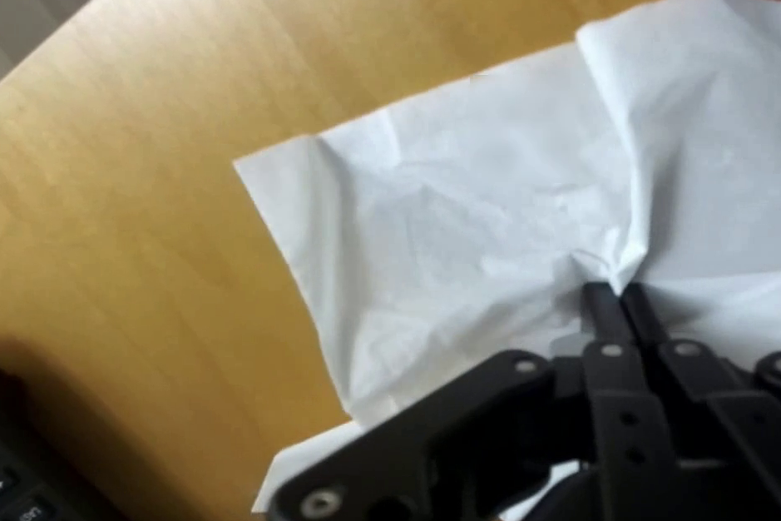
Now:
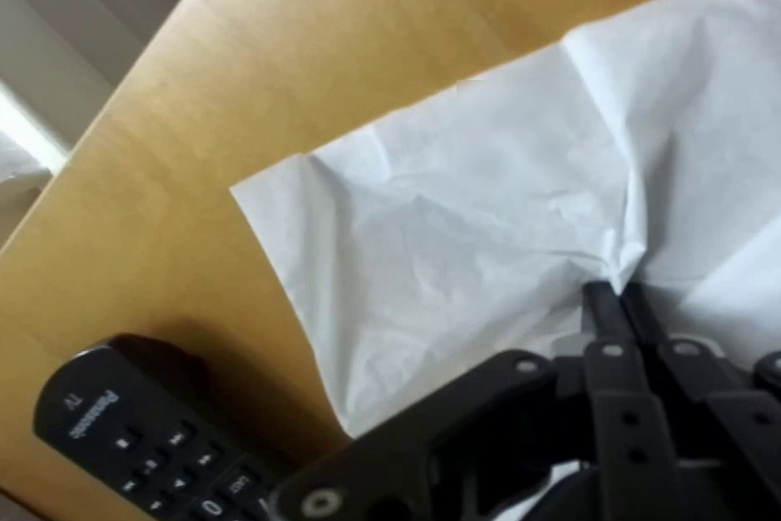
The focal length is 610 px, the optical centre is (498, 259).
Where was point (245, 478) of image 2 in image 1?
[38, 509]
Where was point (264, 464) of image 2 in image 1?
[61, 497]
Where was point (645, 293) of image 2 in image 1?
moved
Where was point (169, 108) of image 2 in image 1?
[23, 132]
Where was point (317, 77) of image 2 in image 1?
[175, 128]
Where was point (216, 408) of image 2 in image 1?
[23, 433]
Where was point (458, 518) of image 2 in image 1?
on the gripper
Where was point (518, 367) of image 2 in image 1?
on the gripper
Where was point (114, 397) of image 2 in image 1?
out of view
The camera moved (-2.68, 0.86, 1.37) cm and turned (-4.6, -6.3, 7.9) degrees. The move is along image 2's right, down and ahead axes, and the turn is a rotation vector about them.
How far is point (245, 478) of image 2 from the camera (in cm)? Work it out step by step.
Same point in image 1: (38, 509)
Lens distortion: small
Without the rotation = (38, 509) rotated by (4.6, 6.3, -7.9) degrees = (178, 489)
Disparity in x = 178 − 245 = -67 px
Pixels from centre = 178 − 498 = -320 px
Depth = (focal length × move right − pixels from centre × move ahead) ÷ disparity = (610 × (-2.68) − (-320) × 1.37) ÷ (-67) = (-1634.8 − (-438.4)) ÷ (-67) = -1196.4 ÷ (-67) = 17.9 cm
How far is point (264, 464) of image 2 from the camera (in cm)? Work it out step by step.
Same point in image 1: (61, 497)
Lens distortion: small
Without the rotation = (61, 497) rotated by (4.6, 6.3, -7.9) degrees = (195, 477)
Disparity in x = 195 − 264 = -69 px
Pixels from centre = 195 − 498 = -303 px
Depth = (focal length × move right − pixels from centre × move ahead) ÷ disparity = (610 × (-2.68) − (-303) × 1.37) ÷ (-69) = (-1634.8 − (-415.11)) ÷ (-69) = -1219.69 ÷ (-69) = 17.7 cm
